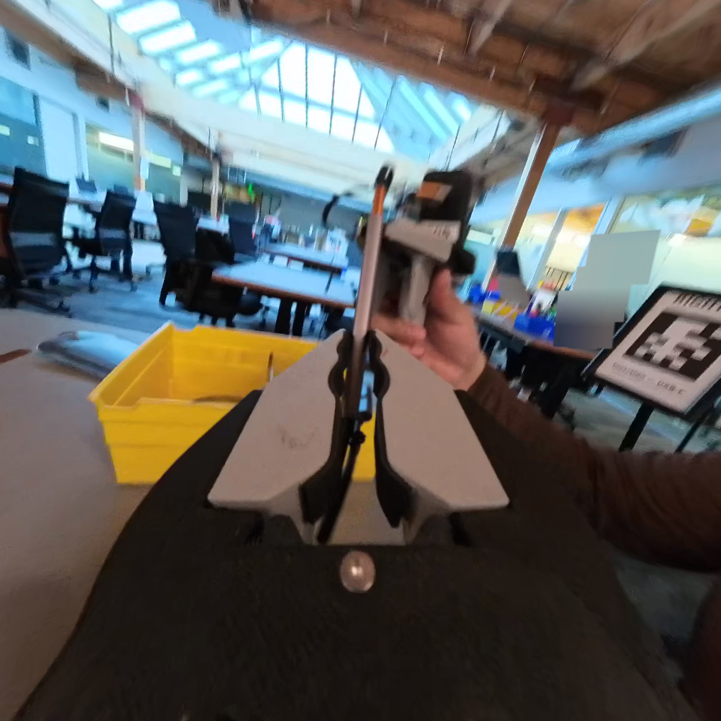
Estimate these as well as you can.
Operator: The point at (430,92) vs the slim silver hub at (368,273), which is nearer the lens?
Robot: The slim silver hub at (368,273).
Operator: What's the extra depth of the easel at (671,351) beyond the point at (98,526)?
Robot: 0.47 m.
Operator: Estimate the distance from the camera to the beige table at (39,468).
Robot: 0.29 m.
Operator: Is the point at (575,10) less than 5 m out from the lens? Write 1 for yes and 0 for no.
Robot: 1
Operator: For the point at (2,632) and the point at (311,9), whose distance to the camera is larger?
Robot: The point at (311,9).
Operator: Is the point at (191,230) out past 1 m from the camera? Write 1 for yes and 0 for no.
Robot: 1
